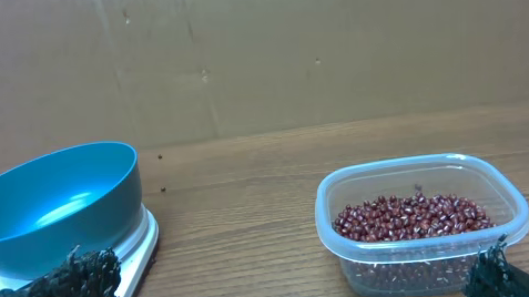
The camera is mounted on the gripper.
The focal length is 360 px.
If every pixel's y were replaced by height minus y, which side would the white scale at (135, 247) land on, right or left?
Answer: left
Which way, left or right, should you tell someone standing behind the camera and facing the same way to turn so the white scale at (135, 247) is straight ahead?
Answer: left
